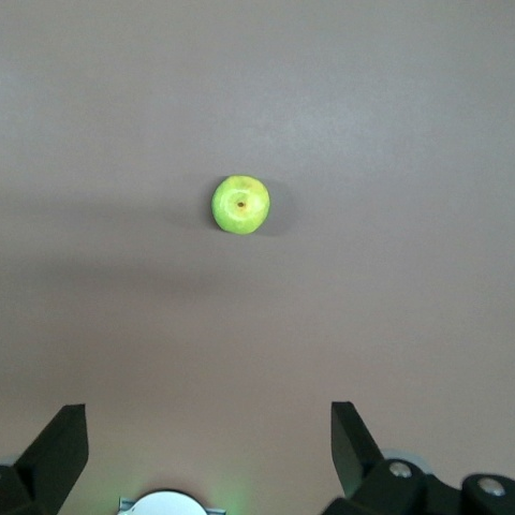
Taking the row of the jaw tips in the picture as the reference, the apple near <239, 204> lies above it.
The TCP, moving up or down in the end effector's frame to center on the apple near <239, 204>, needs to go 8.6 cm up.
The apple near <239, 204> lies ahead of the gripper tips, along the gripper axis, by 38.2 cm.
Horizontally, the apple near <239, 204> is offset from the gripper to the right.
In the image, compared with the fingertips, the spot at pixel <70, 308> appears higher.
